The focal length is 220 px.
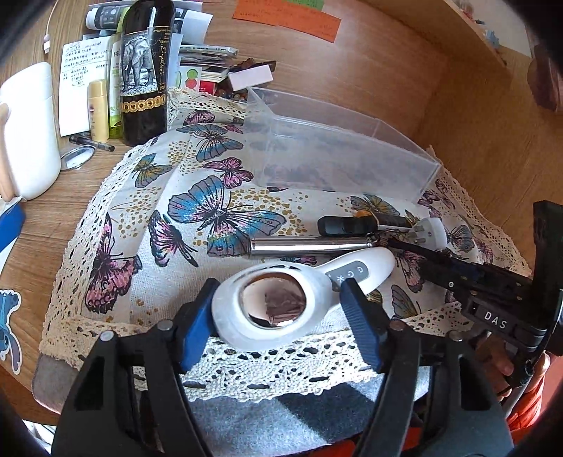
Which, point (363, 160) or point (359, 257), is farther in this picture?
point (363, 160)

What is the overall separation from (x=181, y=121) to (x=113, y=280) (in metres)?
0.264

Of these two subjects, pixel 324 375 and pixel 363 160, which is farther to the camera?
pixel 363 160

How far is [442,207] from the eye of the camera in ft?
1.009

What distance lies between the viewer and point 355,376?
0.319ft

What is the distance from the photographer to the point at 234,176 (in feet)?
0.687

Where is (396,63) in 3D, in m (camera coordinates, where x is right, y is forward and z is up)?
(0.268, 0.342, 0.384)

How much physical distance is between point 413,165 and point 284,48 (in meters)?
0.329

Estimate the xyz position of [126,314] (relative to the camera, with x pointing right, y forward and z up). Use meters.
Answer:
(-0.081, 0.085, -0.046)

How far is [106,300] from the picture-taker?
0.301 feet

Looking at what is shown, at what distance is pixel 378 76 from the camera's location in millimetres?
370

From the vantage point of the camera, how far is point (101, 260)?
108 mm

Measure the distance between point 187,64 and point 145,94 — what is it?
3.40 inches

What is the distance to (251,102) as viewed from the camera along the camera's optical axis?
22.2 centimetres

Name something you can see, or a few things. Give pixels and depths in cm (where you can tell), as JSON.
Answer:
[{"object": "silver tube", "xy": [310, 246], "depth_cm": 15.3}, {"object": "white mug", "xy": [28, 130]}, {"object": "butterfly cloth", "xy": [197, 211], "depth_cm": 16.4}, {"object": "small round mirror", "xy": [77, 155]}, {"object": "wine bottle", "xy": [144, 70], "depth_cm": 16.5}, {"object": "white handheld magnifier", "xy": [274, 306], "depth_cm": 9.5}]

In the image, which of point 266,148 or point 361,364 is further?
point 266,148

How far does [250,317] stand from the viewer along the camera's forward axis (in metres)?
0.089

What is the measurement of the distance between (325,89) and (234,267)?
43.1 centimetres
